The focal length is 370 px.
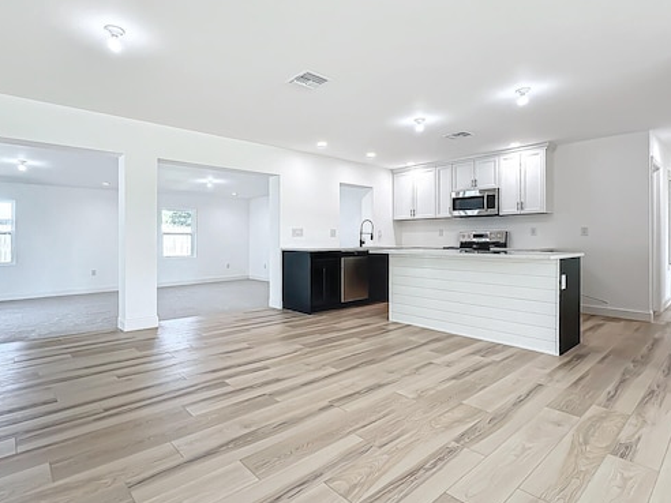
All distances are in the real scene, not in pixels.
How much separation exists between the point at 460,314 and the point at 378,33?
10.2ft

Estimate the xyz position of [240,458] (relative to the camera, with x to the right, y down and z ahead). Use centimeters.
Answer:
(-49, 105, 185)

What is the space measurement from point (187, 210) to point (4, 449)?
8444 mm

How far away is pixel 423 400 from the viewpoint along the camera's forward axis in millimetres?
2632

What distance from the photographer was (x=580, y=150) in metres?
5.89

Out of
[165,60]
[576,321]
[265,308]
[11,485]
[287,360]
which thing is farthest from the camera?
[265,308]

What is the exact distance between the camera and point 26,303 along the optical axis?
6513 millimetres

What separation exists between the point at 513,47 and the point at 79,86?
12.3 ft

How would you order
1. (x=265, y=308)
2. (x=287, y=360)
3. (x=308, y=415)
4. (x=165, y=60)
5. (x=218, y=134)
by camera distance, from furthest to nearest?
(x=265, y=308), (x=218, y=134), (x=287, y=360), (x=165, y=60), (x=308, y=415)

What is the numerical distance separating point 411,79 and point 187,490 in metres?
3.44

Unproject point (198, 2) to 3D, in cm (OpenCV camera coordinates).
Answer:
(-84, -152, 217)

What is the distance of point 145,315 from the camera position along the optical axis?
4462 mm

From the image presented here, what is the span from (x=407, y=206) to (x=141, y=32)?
231 inches

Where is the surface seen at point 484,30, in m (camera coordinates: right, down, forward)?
(1.00, -1.51, 2.65)

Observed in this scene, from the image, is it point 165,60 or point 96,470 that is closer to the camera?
point 96,470

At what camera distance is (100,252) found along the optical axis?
8.22 meters

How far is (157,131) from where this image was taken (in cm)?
450

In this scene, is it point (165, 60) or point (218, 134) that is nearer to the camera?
point (165, 60)

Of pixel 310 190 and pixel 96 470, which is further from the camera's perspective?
pixel 310 190

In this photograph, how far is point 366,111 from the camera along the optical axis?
4.22 metres

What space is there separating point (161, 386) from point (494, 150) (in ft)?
19.3

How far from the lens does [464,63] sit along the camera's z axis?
314 cm

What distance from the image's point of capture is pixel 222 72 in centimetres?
313
